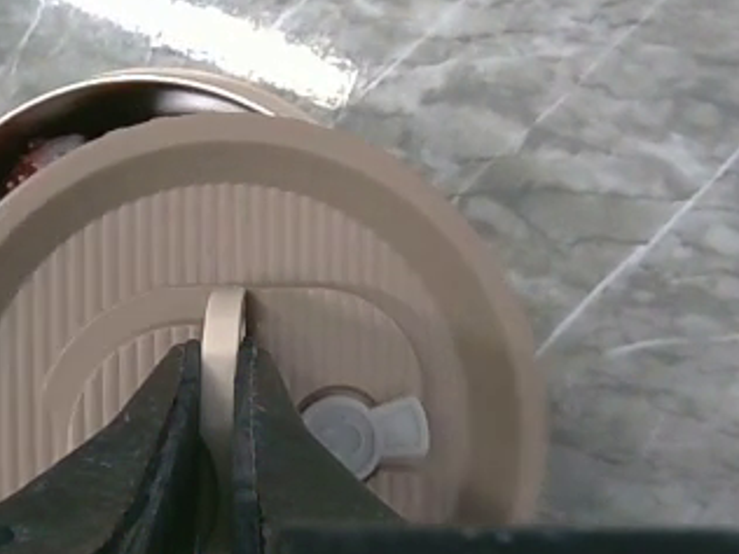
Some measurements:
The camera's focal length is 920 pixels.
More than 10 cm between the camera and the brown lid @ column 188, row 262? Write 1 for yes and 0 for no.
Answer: 1
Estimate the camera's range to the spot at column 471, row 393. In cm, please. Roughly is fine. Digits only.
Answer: 16
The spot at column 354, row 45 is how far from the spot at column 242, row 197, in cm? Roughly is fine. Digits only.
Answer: 9
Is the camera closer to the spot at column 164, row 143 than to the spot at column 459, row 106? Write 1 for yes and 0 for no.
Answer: 1
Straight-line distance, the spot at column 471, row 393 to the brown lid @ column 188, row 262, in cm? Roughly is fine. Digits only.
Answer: 5
